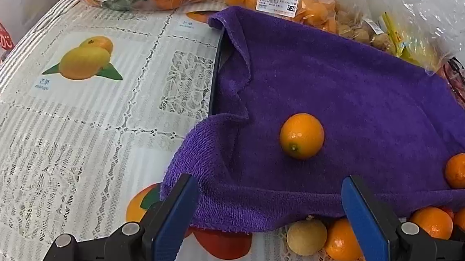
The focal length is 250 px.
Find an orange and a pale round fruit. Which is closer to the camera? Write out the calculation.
Orange: at (302, 132), depth: about 17.7 cm
Pale round fruit: at (307, 236), depth: about 14.1 cm
Compare the depths: 14.1 < 17.7
Closer to the camera: pale round fruit
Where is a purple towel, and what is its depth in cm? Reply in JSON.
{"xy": [393, 121], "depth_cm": 26.7}
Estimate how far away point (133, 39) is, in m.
0.225
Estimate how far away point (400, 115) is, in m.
0.280
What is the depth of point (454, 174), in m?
0.217
